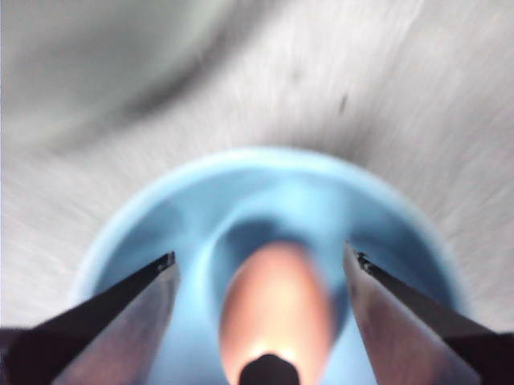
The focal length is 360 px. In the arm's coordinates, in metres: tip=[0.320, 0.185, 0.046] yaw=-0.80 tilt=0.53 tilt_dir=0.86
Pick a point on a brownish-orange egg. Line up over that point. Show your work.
Brownish-orange egg: at (278, 305)
Where the gripper would land: (263, 261)
Gap right in the picture ≈ 0.006 m
Gap up in the picture ≈ -0.015 m
Picture right, in the arm's axes = (cos(yaw), sin(yaw)) = (cos(-0.80), sin(-0.80)) = (0.697, -0.717)
Picture up, in the arm's axes = (-sin(yaw), cos(yaw)) = (0.717, 0.697)
Move = gap right × picture right + gap up × picture up = 0.006 × (0.697, -0.717) + (-0.015) × (0.717, 0.697) = (-0.007, -0.015) m
New position = tip + move = (0.320, 0.185) + (-0.007, -0.015) = (0.313, 0.170) m
Length of the move = √((-0.007)² + (-0.015)²) = 0.017 m
Lined up before moving (within 0.02 m)? 0.017 < 0.02, so yes
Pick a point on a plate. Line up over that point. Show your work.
Plate: at (161, 232)
Where the gripper would land: (263, 261)
Gap right in the picture ≈ -0.034 m
Gap up in the picture ≈ 0.009 m
Picture right, in the arm's axes = (cos(yaw), sin(yaw)) = (cos(-0.80), sin(-0.80)) = (0.697, -0.717)
Picture up, in the arm's axes = (-sin(yaw), cos(yaw)) = (0.717, 0.697)
Move = gap right × picture right + gap up × picture up = -0.034 × (0.697, -0.717) + 0.009 × (0.717, 0.697) = (-0.017, 0.031) m
New position = tip + move = (0.320, 0.185) + (-0.017, 0.031) = (0.303, 0.216) m
Length of the move = √((-0.017)² + 0.031²) = 0.035 m
Lined up before moving (within 0.02 m)? 0.035 ≥ 0.02, so no
